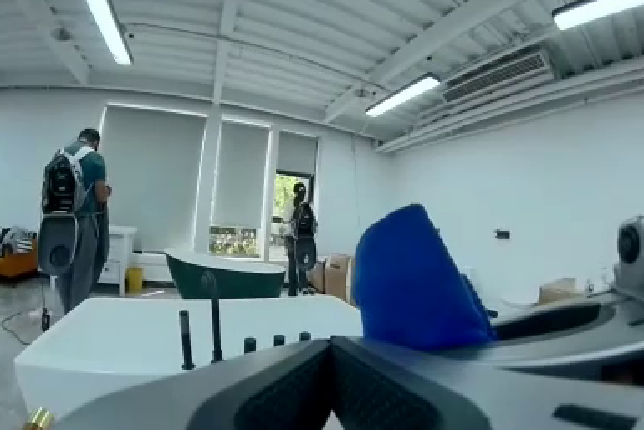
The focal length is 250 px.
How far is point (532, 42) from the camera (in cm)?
167.1
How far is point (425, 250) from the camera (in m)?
0.114
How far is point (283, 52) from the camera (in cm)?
235.0
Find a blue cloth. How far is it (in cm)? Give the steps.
Pixel: (414, 296)
Edge pixels: (363, 324), (455, 268)
Size in pixels = sqrt((455 - 363)^2 + (324 - 268)^2) = 108 px
Physical size ≈ 5.0 cm
Depth = focal length * physical size / size in pixels = 250 * 5.0 / 108 = 11.6 cm
